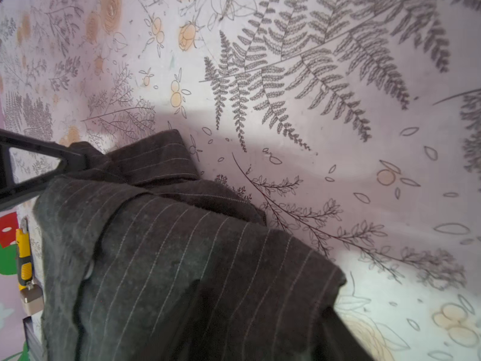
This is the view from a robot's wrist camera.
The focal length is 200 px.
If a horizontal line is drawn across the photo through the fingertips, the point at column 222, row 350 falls below it.
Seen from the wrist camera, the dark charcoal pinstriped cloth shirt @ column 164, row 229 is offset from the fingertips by 4 cm left.
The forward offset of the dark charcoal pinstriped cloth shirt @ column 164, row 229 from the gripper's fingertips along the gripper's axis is 2 cm.
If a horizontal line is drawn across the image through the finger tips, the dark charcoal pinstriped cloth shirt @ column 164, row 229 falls above it.
